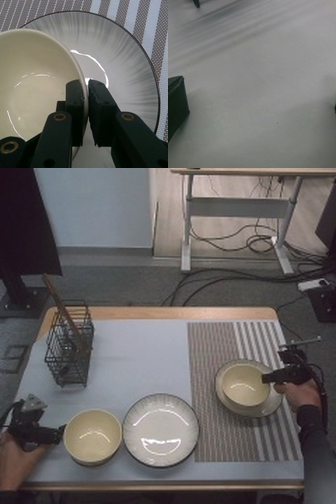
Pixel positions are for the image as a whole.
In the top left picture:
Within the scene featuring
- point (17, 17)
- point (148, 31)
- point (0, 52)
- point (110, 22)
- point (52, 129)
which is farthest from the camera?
point (17, 17)

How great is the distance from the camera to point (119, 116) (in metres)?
0.074

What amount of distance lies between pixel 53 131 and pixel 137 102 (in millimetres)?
104

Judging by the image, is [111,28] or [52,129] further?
[111,28]

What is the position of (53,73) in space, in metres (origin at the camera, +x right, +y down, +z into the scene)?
(-0.032, -0.011, 0.159)

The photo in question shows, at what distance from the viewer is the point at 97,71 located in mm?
166

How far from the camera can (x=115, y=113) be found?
0.076 m

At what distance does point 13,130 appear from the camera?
157 mm

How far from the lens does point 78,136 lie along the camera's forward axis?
0.079 meters

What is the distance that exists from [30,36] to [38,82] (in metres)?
0.072

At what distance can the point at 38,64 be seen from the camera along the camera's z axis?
0.151 meters

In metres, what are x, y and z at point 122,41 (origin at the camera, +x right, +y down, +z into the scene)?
(0.036, -0.041, 0.150)

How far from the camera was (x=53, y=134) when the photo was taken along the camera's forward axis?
5.9cm

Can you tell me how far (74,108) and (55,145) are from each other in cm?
2.5

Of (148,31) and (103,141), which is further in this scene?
(148,31)

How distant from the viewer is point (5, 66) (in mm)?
140

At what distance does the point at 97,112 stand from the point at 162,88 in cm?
10.7
